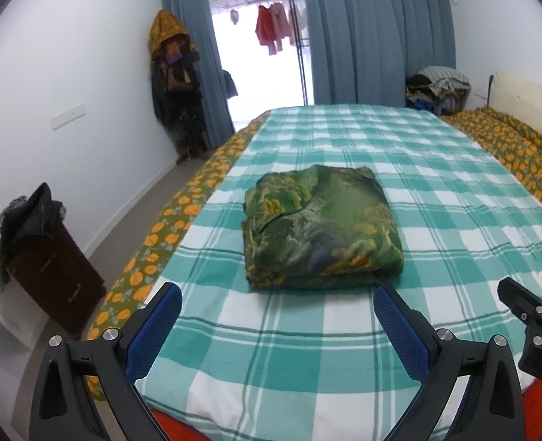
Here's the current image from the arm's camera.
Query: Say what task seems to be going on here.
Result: Folding a garment on a bed.
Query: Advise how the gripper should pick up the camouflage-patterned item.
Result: Pinch a fabric edge and lift gently.
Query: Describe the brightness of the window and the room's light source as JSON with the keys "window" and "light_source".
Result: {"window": "overexposed", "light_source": "daylight"}
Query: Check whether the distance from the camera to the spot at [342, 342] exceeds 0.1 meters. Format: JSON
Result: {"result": true}
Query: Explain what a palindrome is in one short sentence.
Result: A palindrome is a word or phrase that reads the same forwards and backwards.
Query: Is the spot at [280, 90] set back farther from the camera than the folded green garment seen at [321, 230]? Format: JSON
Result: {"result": true}
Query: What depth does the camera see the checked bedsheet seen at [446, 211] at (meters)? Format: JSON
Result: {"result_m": 0.459}
